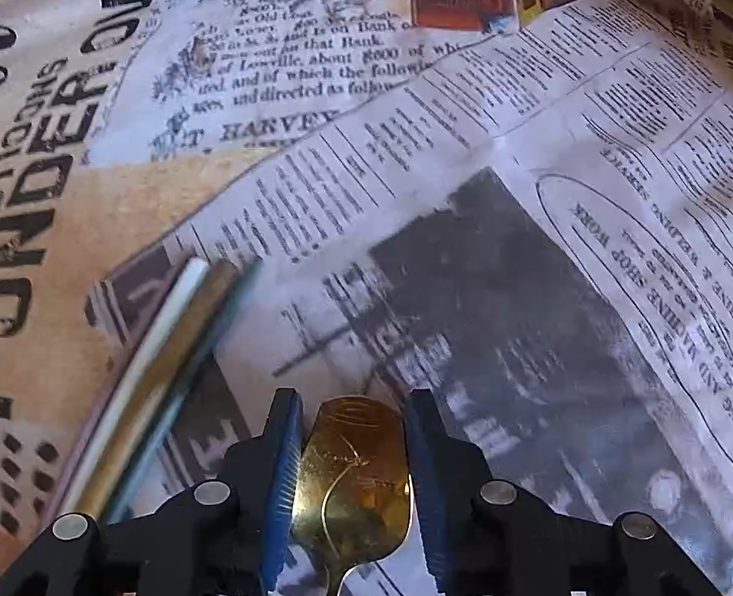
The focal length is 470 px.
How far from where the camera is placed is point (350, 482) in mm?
111

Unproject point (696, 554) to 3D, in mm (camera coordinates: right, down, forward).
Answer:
(105, 81, 104)

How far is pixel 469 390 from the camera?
5.10 inches

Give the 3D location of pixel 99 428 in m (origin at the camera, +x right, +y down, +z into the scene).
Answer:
(-0.087, 0.043, 0.132)

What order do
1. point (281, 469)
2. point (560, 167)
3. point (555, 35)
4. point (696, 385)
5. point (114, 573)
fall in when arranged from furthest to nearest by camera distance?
point (555, 35)
point (560, 167)
point (696, 385)
point (281, 469)
point (114, 573)

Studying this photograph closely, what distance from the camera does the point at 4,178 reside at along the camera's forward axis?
18.4 cm

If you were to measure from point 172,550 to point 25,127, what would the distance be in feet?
0.811

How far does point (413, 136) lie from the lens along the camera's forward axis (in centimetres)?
16.7

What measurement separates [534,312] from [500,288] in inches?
0.52

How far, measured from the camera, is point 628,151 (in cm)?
15.8

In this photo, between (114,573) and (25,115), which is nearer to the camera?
(114,573)

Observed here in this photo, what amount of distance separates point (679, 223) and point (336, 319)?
0.435 ft

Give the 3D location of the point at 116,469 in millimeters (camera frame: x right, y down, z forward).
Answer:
(-78, 54, 125)

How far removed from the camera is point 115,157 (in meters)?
0.178

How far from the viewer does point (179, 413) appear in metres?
0.134

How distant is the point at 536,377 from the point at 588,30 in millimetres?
179

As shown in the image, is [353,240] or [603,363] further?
[353,240]

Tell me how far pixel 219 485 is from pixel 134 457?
0.068 metres

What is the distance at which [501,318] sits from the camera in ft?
0.451

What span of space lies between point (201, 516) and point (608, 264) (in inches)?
5.49

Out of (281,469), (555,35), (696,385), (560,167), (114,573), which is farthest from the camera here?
(555,35)

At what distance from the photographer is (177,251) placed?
0.513 feet
